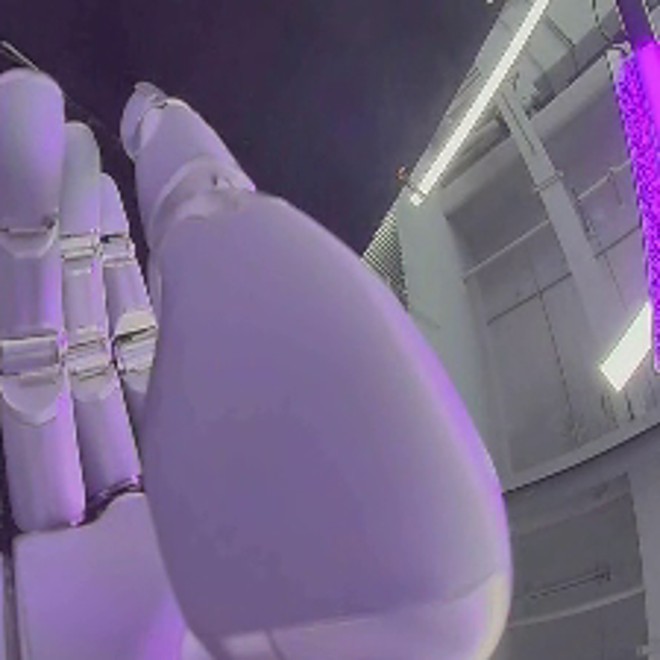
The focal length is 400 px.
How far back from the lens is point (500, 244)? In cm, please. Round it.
289cm
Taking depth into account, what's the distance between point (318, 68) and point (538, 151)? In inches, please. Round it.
80in
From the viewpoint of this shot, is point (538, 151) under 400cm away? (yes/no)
yes
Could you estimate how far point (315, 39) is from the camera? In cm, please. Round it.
94cm
